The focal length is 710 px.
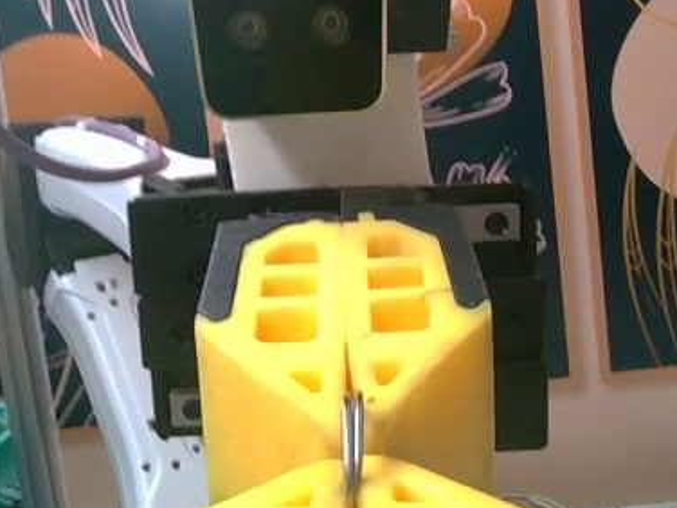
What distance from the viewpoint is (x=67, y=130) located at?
474 millimetres

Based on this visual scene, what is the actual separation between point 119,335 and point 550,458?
1.613 feet

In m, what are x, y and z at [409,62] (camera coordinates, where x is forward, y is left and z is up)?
(0.172, -0.017, 0.047)

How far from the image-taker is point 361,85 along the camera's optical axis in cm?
16.6

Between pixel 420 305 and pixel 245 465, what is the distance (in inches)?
1.55

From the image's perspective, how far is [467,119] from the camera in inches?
28.55

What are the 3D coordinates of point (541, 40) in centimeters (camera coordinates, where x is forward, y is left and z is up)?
(71.4, -20.5, 21.6)

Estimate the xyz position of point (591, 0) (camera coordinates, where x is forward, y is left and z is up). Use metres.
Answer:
(0.707, -0.255, 0.255)

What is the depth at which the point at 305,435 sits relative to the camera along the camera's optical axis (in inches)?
3.92

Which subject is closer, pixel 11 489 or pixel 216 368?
pixel 216 368

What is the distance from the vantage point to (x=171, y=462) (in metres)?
0.449

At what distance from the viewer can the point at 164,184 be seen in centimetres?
36.9

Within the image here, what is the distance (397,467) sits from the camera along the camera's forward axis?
3.36 inches

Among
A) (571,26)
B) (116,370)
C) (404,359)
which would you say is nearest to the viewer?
(404,359)

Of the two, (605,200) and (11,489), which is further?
(11,489)

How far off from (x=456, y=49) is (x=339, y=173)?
1.864ft

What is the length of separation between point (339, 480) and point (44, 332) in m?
0.754

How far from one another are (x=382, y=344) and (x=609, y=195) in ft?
2.238

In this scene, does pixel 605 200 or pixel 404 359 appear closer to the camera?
pixel 404 359

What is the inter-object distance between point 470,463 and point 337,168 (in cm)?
9.8

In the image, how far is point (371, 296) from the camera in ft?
0.408

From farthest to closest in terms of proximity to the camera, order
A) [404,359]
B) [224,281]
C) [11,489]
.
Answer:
[11,489] > [224,281] > [404,359]

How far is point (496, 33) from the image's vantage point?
2.339ft
